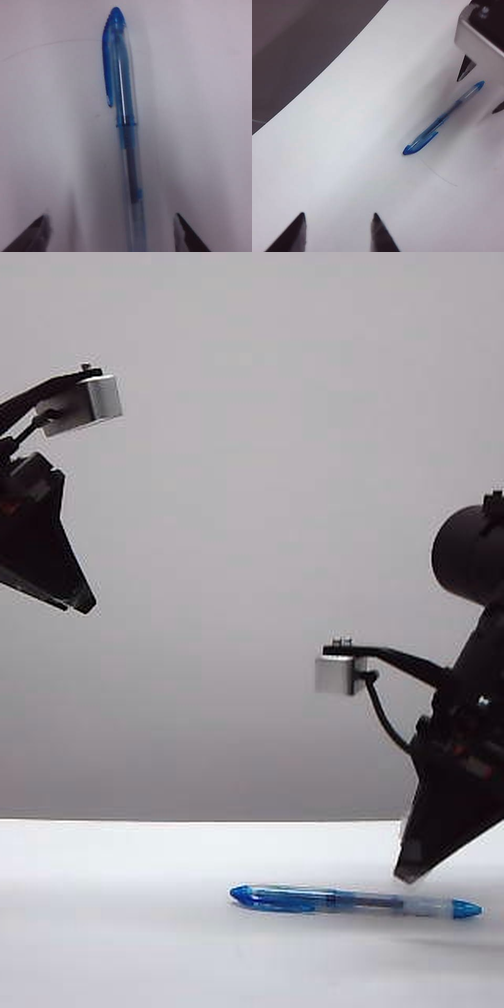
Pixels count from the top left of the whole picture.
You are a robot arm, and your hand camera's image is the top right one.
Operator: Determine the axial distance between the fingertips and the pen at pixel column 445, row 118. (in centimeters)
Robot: About 22.0 centimeters.
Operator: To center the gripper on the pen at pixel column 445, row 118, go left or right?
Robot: My answer: right.
